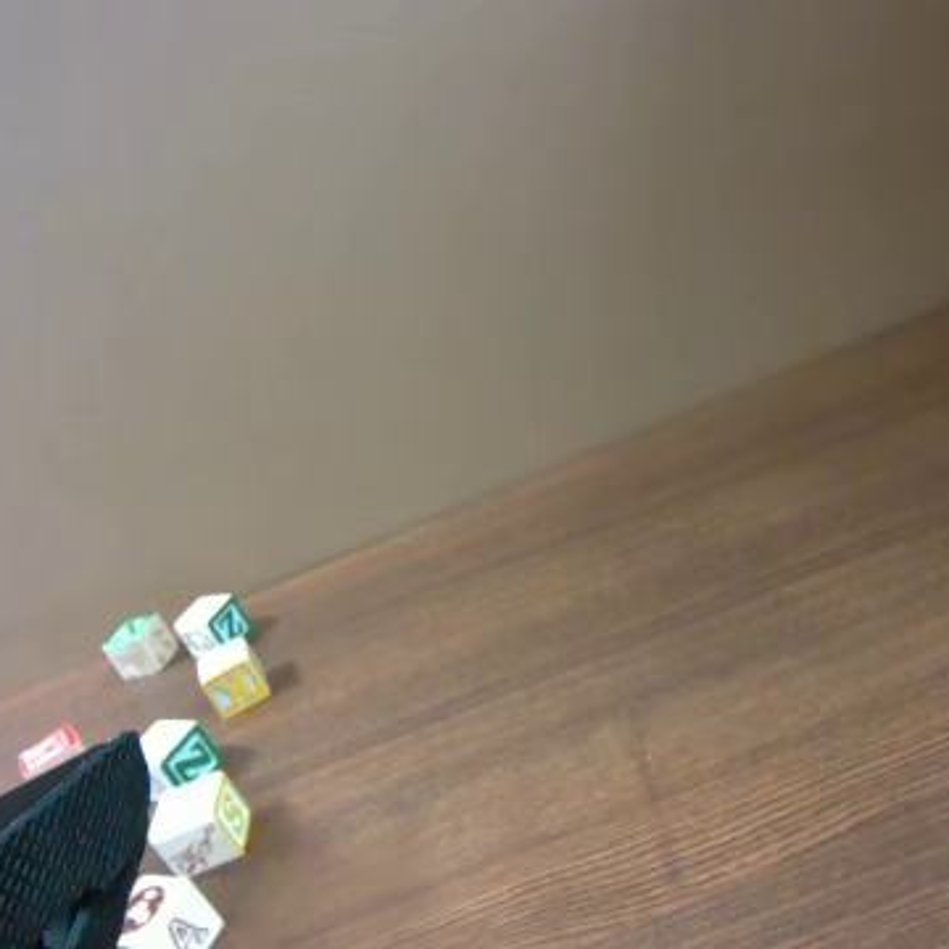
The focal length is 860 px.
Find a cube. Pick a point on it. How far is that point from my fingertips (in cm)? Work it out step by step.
Where the fingertips would meet: at (556, 787), depth ≈ 9.5 cm
Cube: at (201, 821), depth ≈ 37.0 cm
Ahead = object depth - fingertip depth = 37.0 - 9.5 = 27.5 cm
Right of the fingertips ≈ -15.5 cm
Down from the fingertips ≈ 11.7 cm
Total distance = √(ahead² + right² + down²) = √(27.5² + (-15.5)² + 11.7²) = 33.7 cm
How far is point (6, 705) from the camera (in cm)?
61.0
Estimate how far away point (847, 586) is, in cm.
39.7
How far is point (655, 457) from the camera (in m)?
0.59
